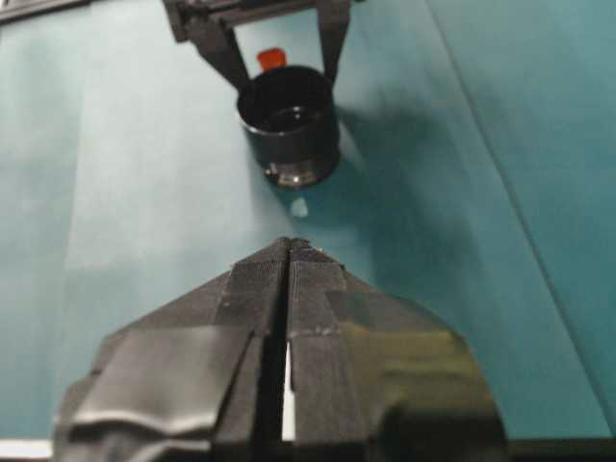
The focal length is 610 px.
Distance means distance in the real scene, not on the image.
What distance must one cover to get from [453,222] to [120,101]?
0.341 meters

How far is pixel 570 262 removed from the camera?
398 mm

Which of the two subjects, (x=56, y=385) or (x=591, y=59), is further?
(x=591, y=59)

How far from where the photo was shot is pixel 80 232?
1.585 feet

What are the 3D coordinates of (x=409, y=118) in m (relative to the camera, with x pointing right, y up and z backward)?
(0.074, 0.116, -0.496)

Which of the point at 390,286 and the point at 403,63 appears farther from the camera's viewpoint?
the point at 403,63

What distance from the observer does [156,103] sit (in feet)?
1.838

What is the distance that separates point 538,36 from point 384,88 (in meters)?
0.147

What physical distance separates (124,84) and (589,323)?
46.9 centimetres

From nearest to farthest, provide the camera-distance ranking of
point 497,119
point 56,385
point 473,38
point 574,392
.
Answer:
point 574,392, point 56,385, point 497,119, point 473,38

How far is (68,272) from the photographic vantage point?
1.511 feet

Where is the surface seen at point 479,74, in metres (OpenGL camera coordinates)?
(0.137, 0.159, -0.514)

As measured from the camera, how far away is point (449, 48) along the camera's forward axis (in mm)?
539

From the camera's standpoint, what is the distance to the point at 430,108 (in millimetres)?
500

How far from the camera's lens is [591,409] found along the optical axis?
34.1cm

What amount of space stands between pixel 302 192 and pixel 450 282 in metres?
0.138

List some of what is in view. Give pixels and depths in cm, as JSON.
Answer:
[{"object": "holder", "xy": [289, 119], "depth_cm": 49.4}]

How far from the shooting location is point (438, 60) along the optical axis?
1.746 ft
